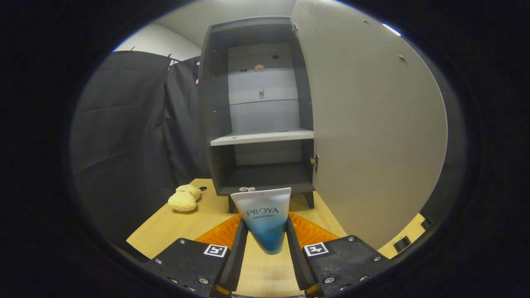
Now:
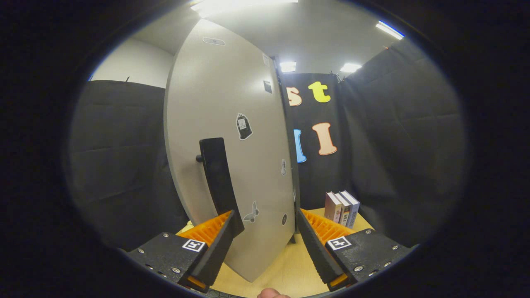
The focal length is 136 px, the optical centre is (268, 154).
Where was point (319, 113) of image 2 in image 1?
hidden
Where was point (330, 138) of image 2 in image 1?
hidden
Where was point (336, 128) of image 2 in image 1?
hidden
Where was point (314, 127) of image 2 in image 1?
hidden
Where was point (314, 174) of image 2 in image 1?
hidden
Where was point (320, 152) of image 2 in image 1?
hidden
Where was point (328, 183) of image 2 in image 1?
hidden
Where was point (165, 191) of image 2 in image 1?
[153, 157]
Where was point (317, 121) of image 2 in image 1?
hidden
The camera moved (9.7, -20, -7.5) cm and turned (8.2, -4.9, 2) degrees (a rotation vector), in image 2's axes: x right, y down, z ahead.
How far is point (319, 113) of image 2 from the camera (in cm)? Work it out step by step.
Match in image 1: hidden, so can't triangulate
Depth by eye ≈ 107.0 cm
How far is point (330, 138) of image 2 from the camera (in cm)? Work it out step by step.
Match in image 1: hidden, so can't triangulate
Depth by eye ≈ 105.8 cm
